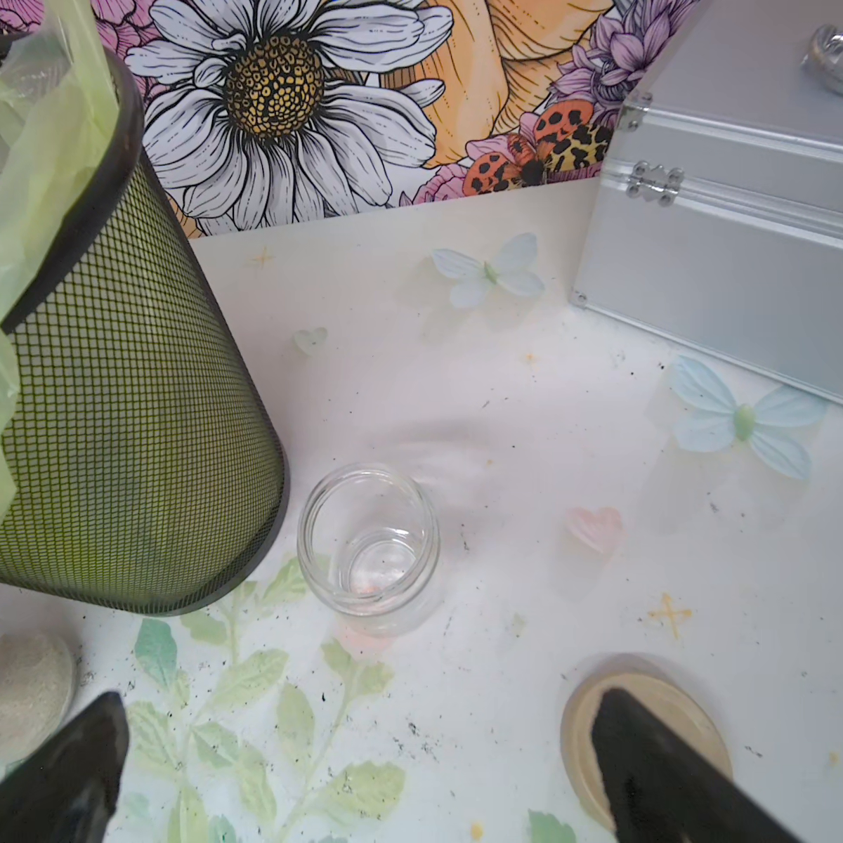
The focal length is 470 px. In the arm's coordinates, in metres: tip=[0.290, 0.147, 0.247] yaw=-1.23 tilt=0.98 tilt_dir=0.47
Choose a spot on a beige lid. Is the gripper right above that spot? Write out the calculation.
Beige lid: pixel (576, 747)
Spot straight below the gripper: (433, 718)
Error right in the image: about 0.082 m
Error up in the image: about -0.013 m
Image right, in the arm's axes = (cos(yaw), sin(yaw)) = (cos(-1.23), sin(-1.23)) = (0.334, -0.942)
Image up, in the arm's axes = (-sin(yaw), cos(yaw)) = (0.942, 0.334)
Move = error right * image right + error up * image up = 0.082 * (0.334, -0.942) + (-0.013) * (0.942, 0.334) = (0.015, -0.082) m
New position = tip + move = (0.290, 0.147) + (0.015, -0.082) = (0.305, 0.065) m
Distance to move = sqrt(0.015^2 + (-0.082)^2) = 0.083 m
Lined up (within 0.02 m)? 0.083 >= 0.02, so no
